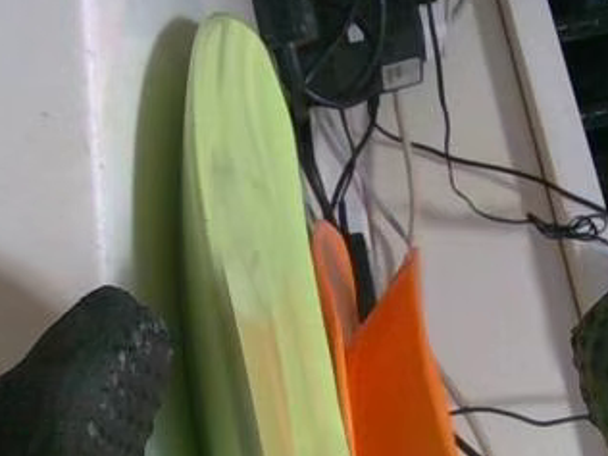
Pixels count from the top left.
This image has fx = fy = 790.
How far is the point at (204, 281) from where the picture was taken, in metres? 0.147 metres.
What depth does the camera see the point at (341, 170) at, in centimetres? 71.6 centimetres.
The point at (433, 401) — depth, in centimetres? 37.6 centimetres.
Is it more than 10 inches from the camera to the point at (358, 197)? Yes.
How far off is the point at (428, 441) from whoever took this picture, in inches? 14.9 inches.
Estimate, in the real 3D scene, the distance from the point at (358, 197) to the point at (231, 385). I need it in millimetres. 597 millimetres.
